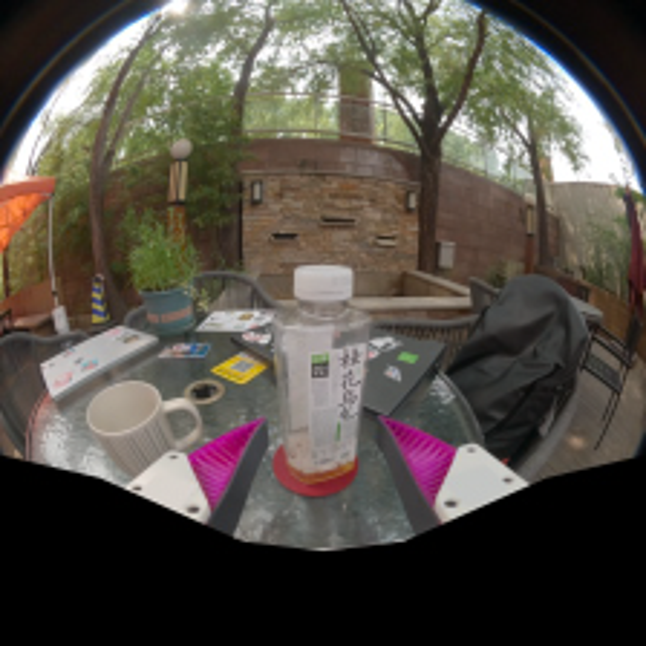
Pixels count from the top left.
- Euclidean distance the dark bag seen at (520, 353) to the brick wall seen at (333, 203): 3213 mm
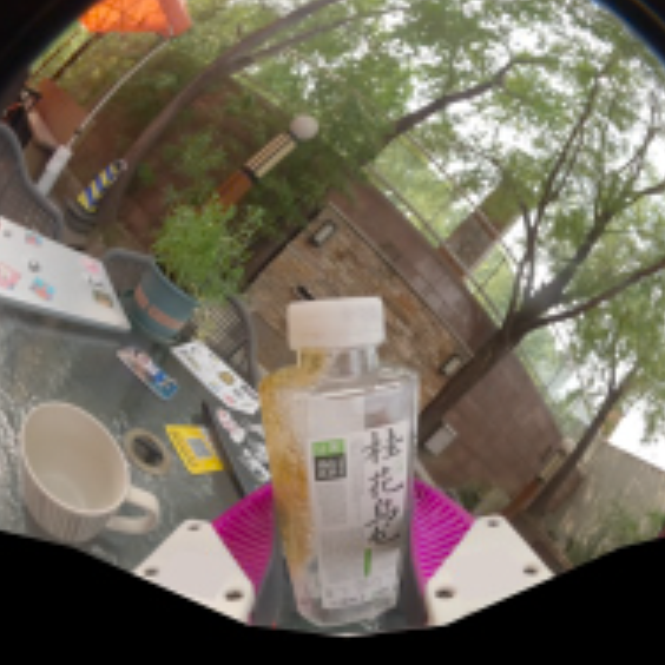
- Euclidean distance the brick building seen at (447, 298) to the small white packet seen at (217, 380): 3411 mm
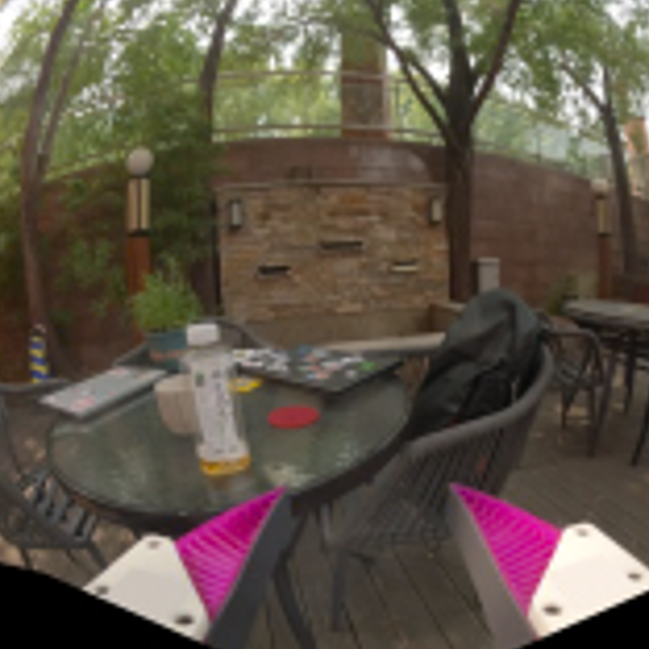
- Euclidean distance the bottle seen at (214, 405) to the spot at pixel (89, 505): 236 mm
